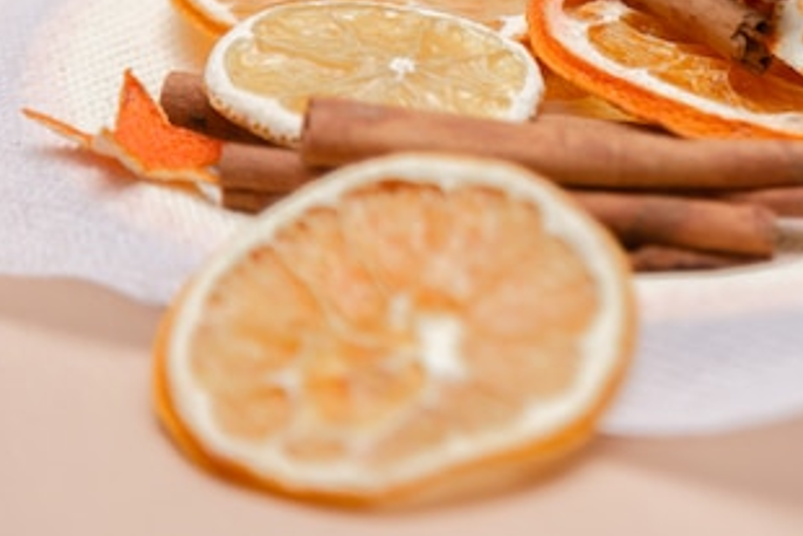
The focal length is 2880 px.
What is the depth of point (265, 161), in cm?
38.1
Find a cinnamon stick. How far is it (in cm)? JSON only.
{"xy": [581, 151], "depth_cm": 37.9}
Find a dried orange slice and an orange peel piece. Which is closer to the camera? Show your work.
Dried orange slice: pixel (397, 335), depth: about 35.2 cm
Orange peel piece: pixel (143, 138), depth: about 39.4 cm
Compare the depths: 35.2 < 39.4
Closer to the camera: dried orange slice
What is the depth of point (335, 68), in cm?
40.0
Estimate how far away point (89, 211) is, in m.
0.38
